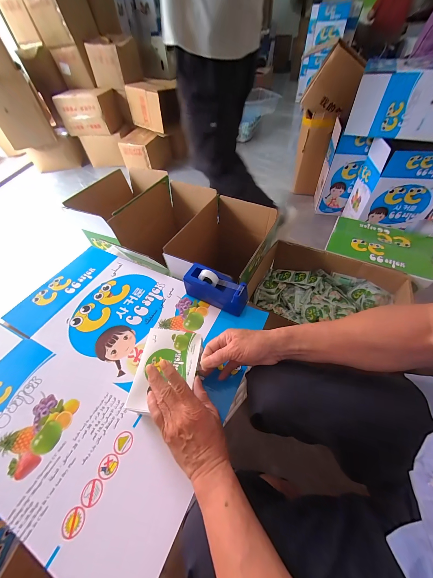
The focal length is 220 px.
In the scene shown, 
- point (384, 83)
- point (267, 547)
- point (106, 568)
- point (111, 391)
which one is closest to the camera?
point (267, 547)

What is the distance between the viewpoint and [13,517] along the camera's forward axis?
13.13 inches

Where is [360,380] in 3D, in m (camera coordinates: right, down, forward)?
(0.238, 0.152, 0.365)

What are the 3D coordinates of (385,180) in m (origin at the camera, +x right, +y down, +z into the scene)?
(0.838, -0.534, 1.088)

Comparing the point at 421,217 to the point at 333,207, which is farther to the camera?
the point at 333,207

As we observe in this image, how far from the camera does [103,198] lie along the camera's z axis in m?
1.008

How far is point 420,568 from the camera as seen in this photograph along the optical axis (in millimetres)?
258

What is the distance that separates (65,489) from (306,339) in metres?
0.453

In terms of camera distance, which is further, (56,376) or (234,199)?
(234,199)

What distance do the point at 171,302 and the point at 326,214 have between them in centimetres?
144.4

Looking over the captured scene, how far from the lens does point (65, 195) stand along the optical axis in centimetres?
210.3

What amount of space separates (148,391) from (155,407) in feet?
0.109

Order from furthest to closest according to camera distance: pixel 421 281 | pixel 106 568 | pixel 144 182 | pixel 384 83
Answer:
pixel 384 83 → pixel 144 182 → pixel 421 281 → pixel 106 568

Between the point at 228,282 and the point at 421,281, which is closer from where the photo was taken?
the point at 228,282

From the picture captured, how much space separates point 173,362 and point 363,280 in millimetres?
673

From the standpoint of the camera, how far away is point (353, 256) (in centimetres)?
72.0

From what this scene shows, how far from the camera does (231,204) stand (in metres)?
0.767

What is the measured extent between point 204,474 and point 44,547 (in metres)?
0.262

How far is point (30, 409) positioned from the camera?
425 millimetres

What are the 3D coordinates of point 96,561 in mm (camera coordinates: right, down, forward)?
(-163, 371, 299)

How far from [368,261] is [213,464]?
712mm

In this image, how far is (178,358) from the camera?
1.315 feet

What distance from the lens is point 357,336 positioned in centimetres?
33.4
